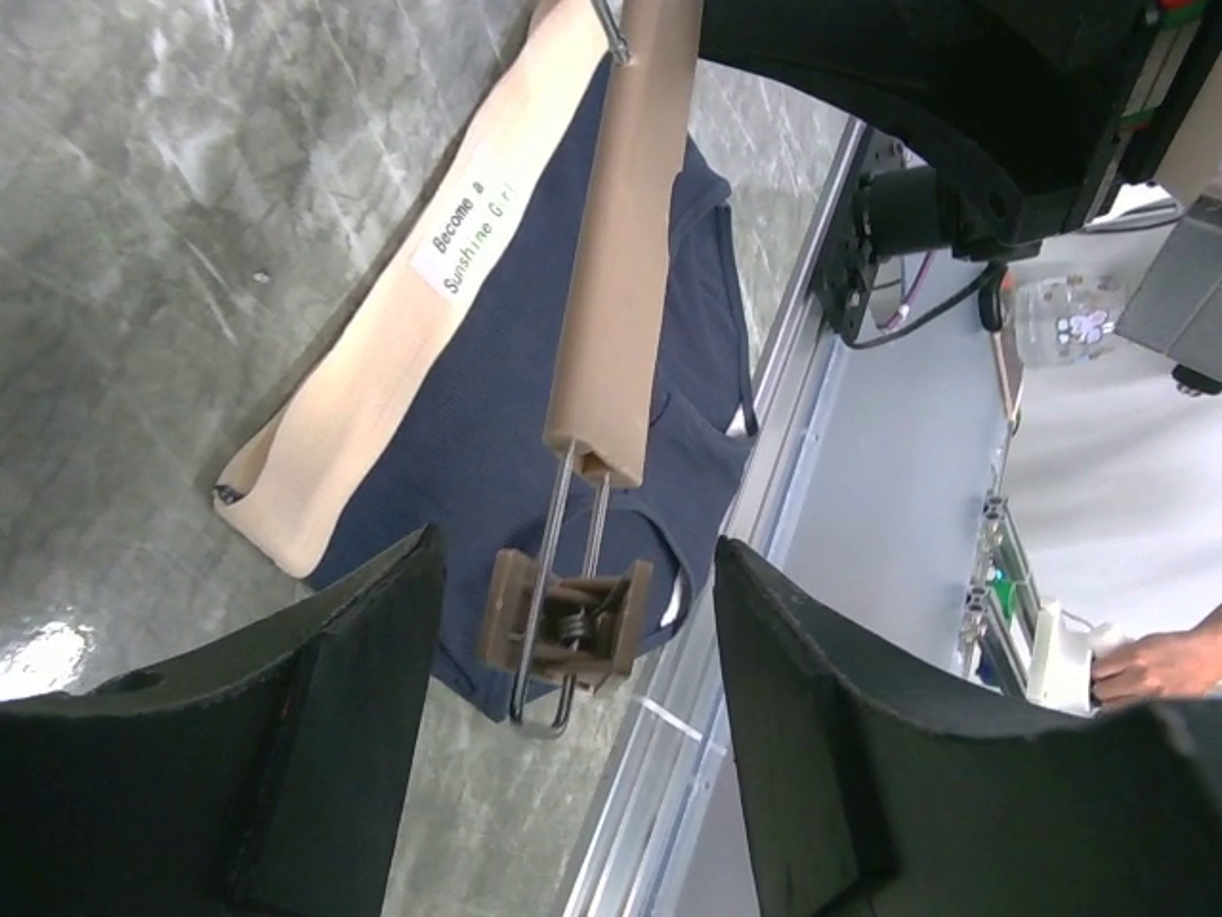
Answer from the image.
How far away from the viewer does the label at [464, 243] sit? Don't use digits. twenty-eight centimetres
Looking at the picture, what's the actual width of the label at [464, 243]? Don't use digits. three centimetres
